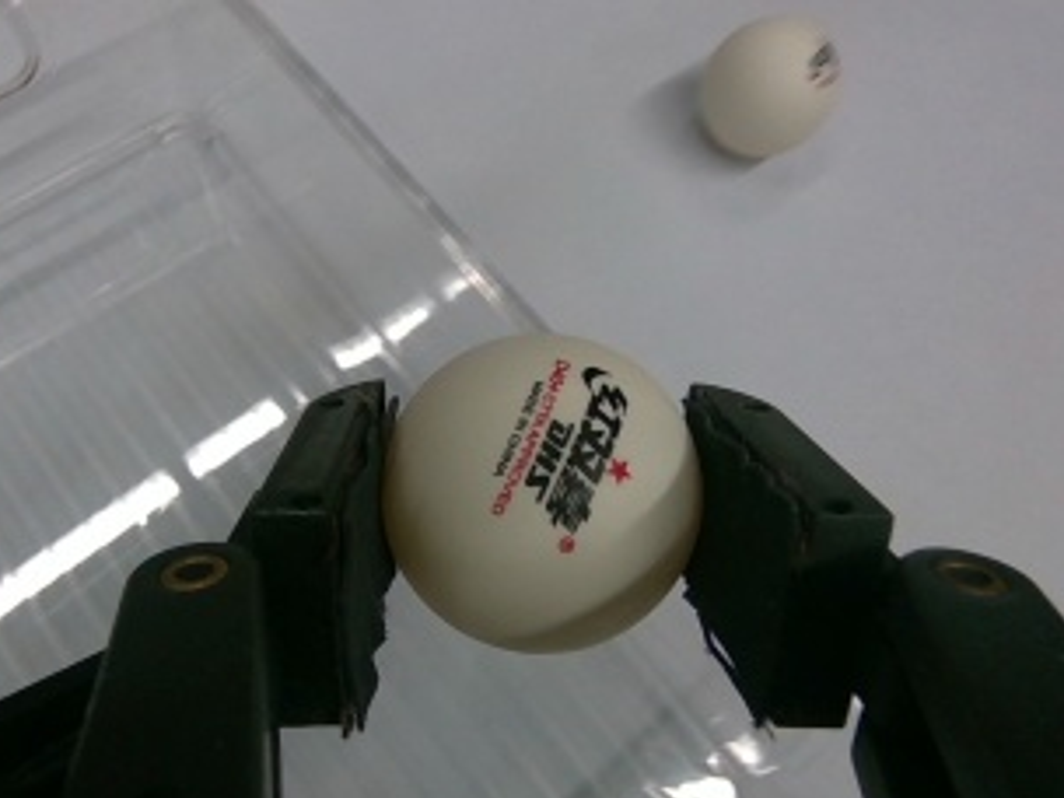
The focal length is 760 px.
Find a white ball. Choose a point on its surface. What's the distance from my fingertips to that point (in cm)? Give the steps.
Where the fingertips would meet: at (534, 464), depth: about 11.2 cm
White ball: at (771, 75), depth: about 21.6 cm
Ahead = object depth - fingertip depth = 21.6 - 11.2 = 10.4 cm
Right of the fingertips: about 7.8 cm
Down from the fingertips: about -10.5 cm
Total distance = sqrt(ahead^2 + right^2 + down^2) = sqrt(10.4^2 + 7.8^2 + (-10.5)^2) = 16.7 cm
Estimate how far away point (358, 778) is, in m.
0.180
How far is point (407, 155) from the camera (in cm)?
23.5
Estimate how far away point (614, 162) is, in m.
0.242
